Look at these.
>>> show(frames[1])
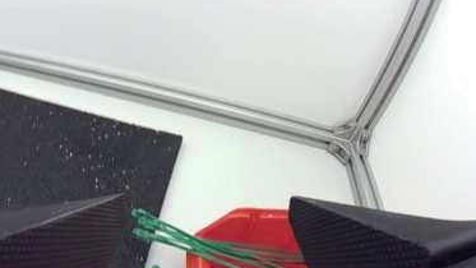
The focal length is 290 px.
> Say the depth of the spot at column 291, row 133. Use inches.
24.9 inches.
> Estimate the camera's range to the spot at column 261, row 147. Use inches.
23.3 inches.
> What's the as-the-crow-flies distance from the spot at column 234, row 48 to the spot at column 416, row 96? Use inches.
14.5 inches.
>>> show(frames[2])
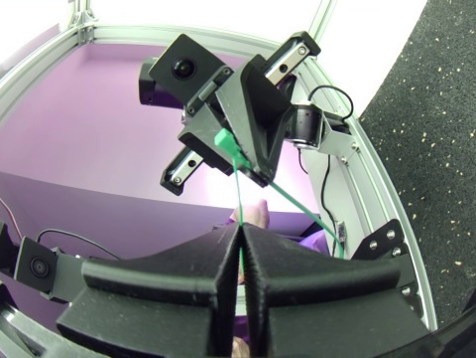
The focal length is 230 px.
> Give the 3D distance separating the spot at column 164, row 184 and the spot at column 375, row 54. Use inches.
18.1 inches.
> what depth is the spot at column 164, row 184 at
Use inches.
7.2 inches.
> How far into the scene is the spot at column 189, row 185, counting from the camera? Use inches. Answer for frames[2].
56.2 inches.
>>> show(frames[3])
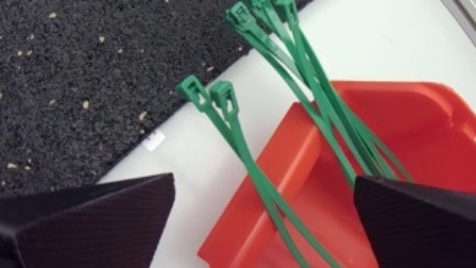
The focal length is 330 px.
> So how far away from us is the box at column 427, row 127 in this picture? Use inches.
6.3 inches.
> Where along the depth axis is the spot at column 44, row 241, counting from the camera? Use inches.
1.9 inches.
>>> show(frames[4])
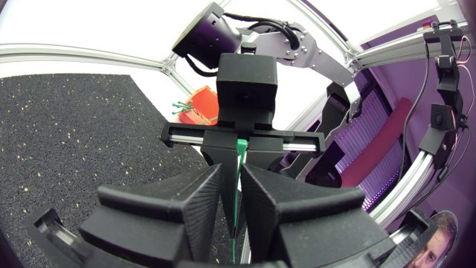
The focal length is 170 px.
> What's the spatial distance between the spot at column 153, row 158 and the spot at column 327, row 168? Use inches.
53.6 inches.
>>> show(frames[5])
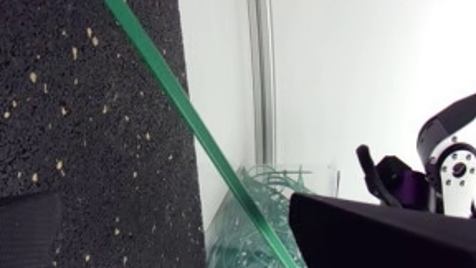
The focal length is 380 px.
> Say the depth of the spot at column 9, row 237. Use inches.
2.6 inches.
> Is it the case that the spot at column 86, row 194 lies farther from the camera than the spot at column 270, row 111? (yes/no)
No.
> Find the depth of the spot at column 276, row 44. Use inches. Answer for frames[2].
23.5 inches.
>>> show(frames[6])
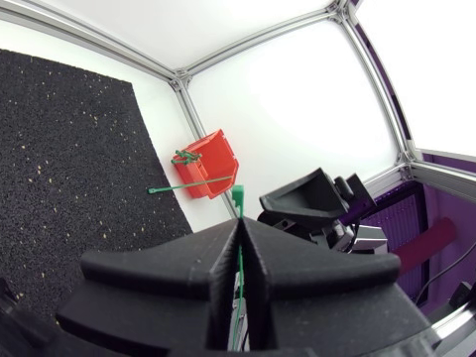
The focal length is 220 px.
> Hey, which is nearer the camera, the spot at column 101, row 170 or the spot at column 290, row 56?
The spot at column 101, row 170.
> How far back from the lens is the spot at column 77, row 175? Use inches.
10.4 inches.
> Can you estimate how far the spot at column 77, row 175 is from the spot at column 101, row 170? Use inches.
2.1 inches.
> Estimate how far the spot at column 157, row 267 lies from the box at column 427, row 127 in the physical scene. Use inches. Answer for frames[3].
7.3 inches.
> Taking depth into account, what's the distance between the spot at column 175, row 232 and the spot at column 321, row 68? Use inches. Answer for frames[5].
19.1 inches.
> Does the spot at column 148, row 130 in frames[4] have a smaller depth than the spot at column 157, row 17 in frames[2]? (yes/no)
Yes.
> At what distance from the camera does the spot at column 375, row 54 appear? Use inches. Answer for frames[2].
13.7 inches.
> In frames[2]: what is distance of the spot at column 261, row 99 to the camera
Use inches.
5.6 inches.
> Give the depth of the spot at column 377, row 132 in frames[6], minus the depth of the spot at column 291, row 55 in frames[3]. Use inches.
23.7 inches.
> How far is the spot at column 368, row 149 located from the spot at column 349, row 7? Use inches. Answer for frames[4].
83.9 inches.
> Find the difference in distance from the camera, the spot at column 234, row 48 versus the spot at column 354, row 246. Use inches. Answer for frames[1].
19.2 inches.
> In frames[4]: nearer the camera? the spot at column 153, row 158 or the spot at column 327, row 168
The spot at column 153, row 158.
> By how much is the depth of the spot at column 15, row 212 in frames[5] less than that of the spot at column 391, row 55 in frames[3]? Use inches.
9.1 inches.
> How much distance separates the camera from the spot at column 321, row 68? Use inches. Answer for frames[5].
29.3 inches.
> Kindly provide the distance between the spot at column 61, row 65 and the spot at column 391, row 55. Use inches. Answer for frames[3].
11.6 inches.
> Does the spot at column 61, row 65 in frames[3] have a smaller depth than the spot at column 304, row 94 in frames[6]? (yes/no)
Yes.
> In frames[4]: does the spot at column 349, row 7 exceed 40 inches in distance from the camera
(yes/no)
No.
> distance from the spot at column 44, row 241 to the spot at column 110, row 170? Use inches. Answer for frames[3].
6.3 inches.
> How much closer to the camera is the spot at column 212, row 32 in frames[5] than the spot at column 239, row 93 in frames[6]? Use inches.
13.8 inches.
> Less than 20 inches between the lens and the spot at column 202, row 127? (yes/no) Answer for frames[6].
No.
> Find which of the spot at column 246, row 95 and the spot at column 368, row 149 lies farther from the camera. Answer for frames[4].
The spot at column 368, row 149.
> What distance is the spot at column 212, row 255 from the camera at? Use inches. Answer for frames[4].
9.4 inches.
